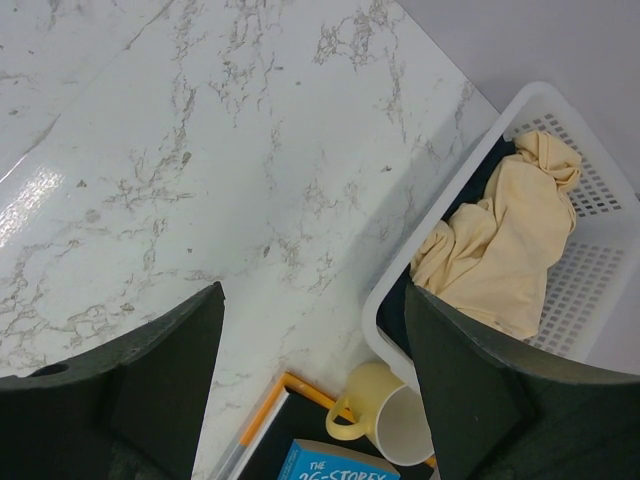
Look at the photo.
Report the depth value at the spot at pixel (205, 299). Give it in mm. 127 mm
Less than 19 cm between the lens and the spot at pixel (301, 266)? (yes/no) No
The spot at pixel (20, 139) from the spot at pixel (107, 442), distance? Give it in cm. 39.9 cm
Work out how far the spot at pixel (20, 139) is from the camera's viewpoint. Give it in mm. 359 mm
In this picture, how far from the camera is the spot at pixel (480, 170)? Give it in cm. 45.2 cm
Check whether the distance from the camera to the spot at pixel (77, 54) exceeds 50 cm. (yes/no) No
